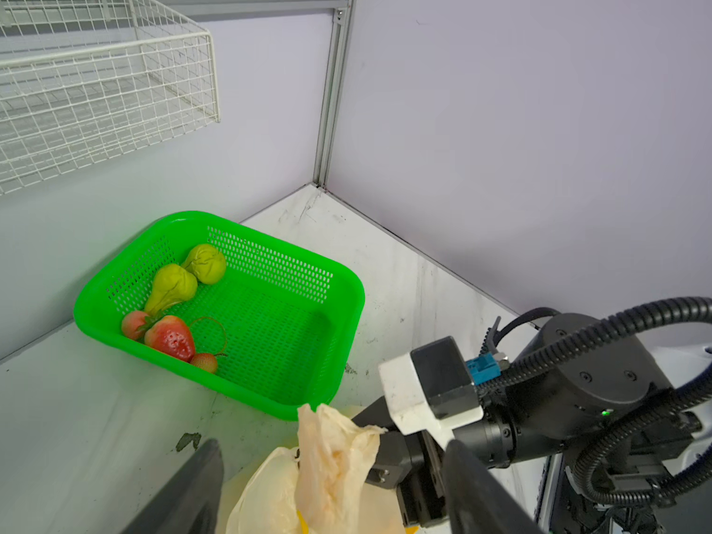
### Which half of the photo would a careless crop have to discard to lose the red fruit at (166, 337), right or left?
Left.

### Does a leftward nudge carry the red fruit at (166, 337) toward the centre or away from the centre of the image?
Away from the centre.

